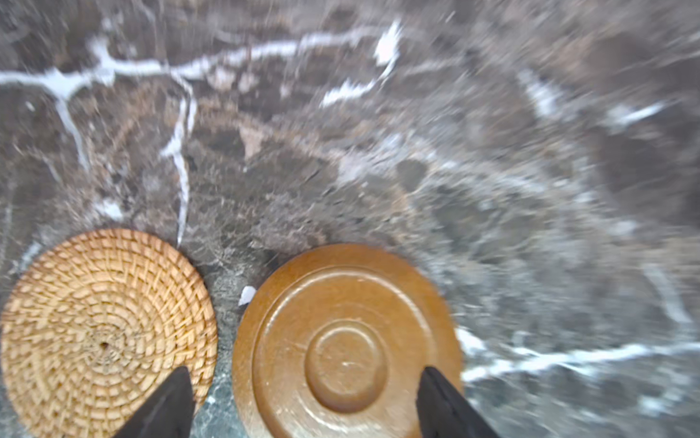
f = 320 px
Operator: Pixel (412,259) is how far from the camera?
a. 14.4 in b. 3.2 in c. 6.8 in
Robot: c
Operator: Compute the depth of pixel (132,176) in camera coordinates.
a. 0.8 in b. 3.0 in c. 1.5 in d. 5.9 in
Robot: d
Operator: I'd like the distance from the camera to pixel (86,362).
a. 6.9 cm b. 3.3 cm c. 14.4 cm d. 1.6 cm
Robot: c
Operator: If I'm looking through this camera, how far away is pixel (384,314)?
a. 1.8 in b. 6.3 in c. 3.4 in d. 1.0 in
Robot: b
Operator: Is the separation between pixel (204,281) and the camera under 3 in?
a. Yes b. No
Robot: b
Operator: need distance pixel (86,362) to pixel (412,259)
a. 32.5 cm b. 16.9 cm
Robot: b
